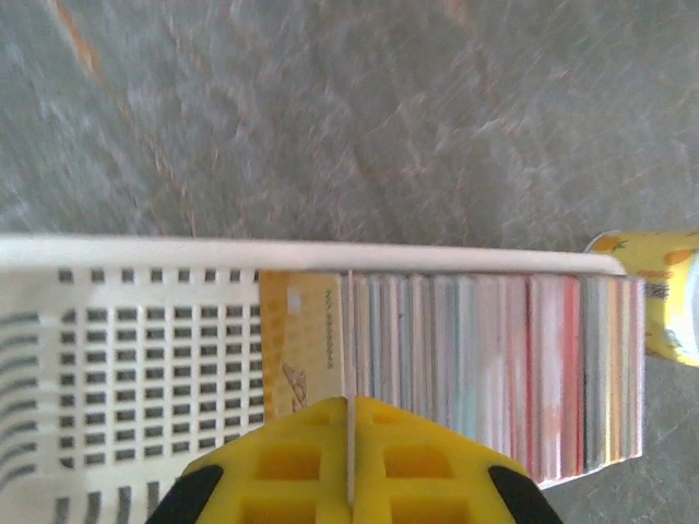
Of point (661, 288) and the credit cards near (492, 359), the one nearer the lens is the credit cards near (492, 359).
By my estimate, point (153, 283) is 16 centimeters from the camera.
The distance between the lens and point (475, 326) is 15 centimeters.
Between point (428, 464) and point (187, 158), the greater distance from the camera belongs to point (187, 158).
Of point (247, 455) and point (115, 356), the one nearer the lens is point (247, 455).
The Euclidean distance from point (661, 288) to the credit cards near (492, 359) measures 12 centimeters.
The vector from point (153, 283) to point (247, 455) has a length of 11 centimeters.
